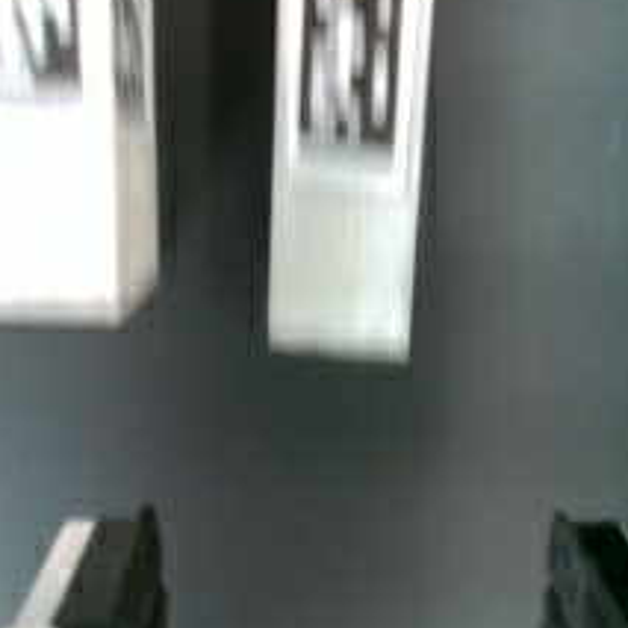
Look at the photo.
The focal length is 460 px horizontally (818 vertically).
Compute the depth of the point at x=490, y=440 in camera coordinates. Give it in inches.
5.5 in from the camera.
How far away does the point at x=608, y=296 sit from the point where this was shot? Give it in inches.
The camera is 5.4 in from the point at x=608, y=296.
Report the depth value at the point at x=361, y=358. Give it in inches.
Somewhere near 5.3 in.
If I drew a straight line from the point at x=181, y=66 to the point at x=25, y=517, how long would it be? Give it in inches.
They're about 3.3 in apart.
Please estimate how far the point at x=95, y=402 lies from the point at x=608, y=296. Give it in inches.
Roughly 5.9 in.
The point at x=181, y=66: more than 1.9 in from the lens or not? Yes or no?
Yes.
I'm wondering how far the point at x=163, y=243 is from the point at x=361, y=358. Give it in inches.
It comes to 2.3 in.
